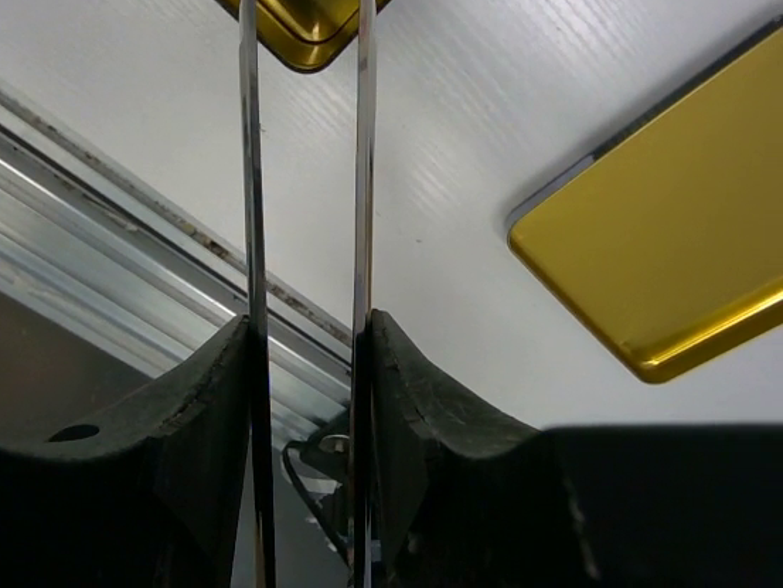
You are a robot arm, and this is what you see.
The gold tin at x=656, y=241 is on the left or the right of the end effector?
Right
How far should the end effector advance along its axis to be level with the gold tin at x=656, y=241?
Approximately 129 mm
